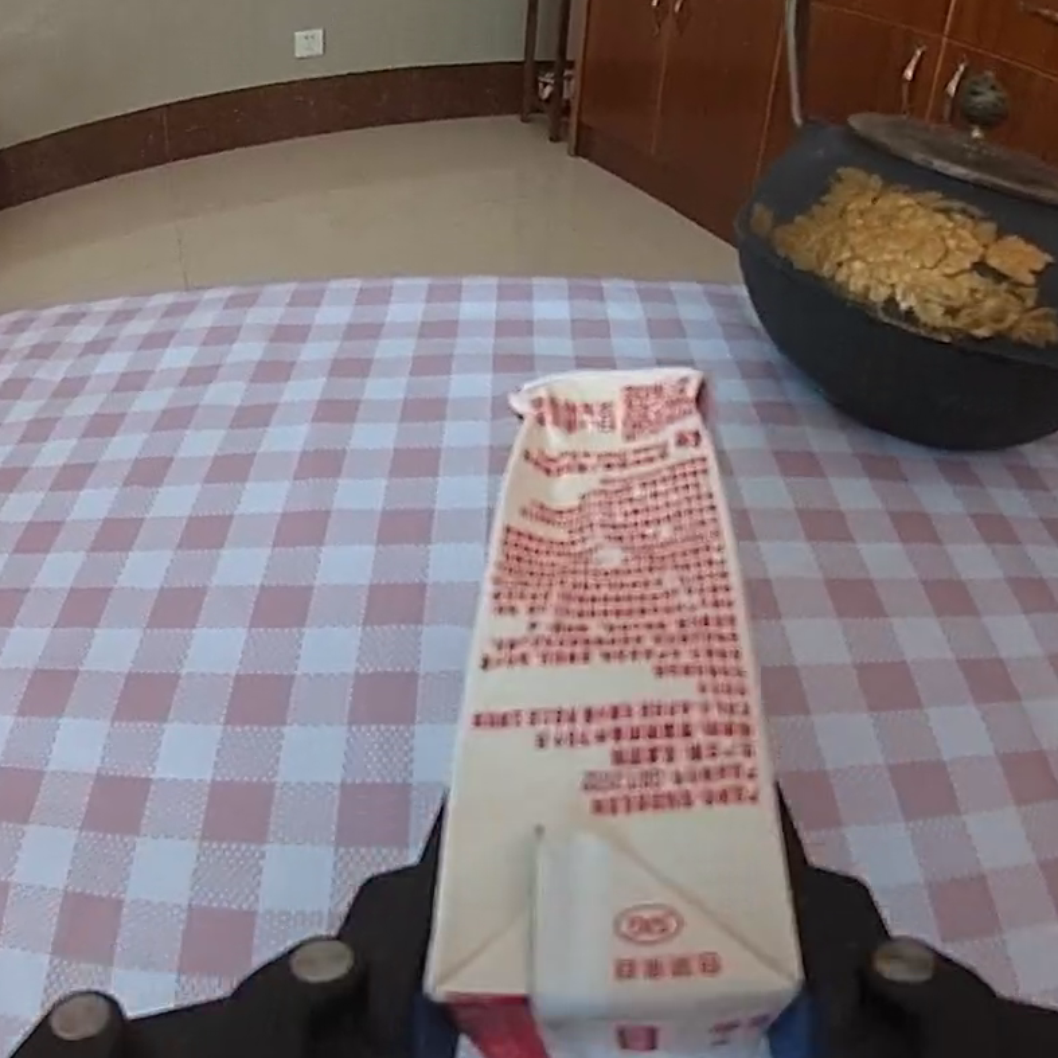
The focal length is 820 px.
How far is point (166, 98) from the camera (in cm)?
178.0
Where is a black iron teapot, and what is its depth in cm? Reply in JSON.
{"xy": [926, 266], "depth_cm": 22.2}
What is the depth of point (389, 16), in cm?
192.7
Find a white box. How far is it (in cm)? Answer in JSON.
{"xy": [613, 934], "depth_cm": 7.8}
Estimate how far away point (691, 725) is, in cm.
10.1
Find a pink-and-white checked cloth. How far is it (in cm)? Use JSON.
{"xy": [15, 660], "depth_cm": 17.6}
